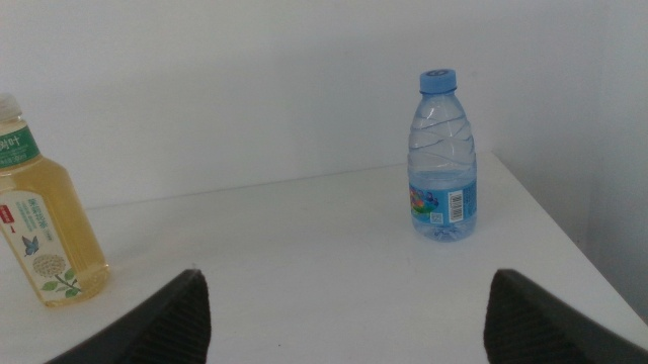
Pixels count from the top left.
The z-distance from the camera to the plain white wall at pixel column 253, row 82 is 59.1 centimetres.
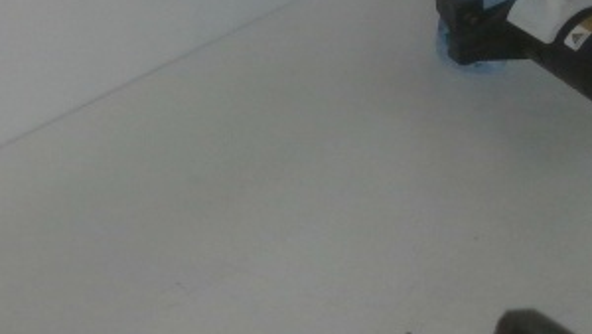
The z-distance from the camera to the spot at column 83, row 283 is 61.6 centimetres.
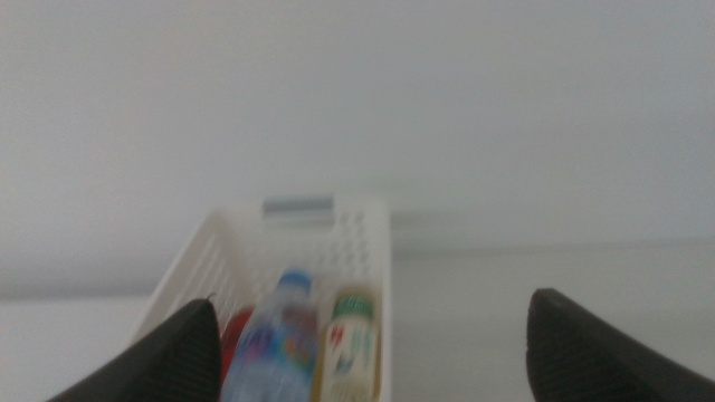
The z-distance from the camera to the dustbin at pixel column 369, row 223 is 51.5 centimetres.
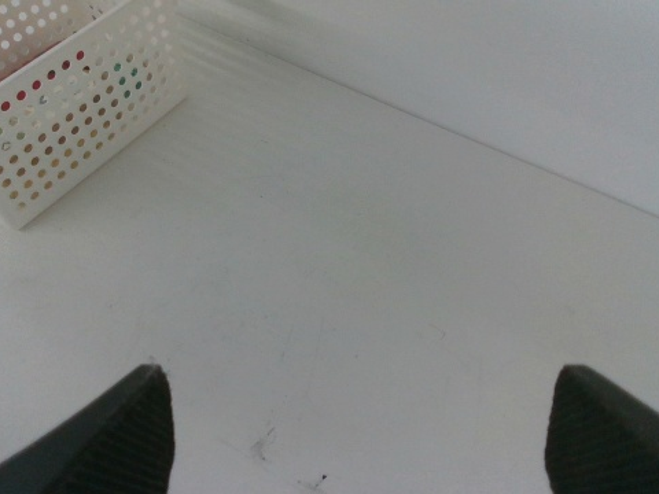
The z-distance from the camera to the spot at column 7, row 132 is 50.2 centimetres.
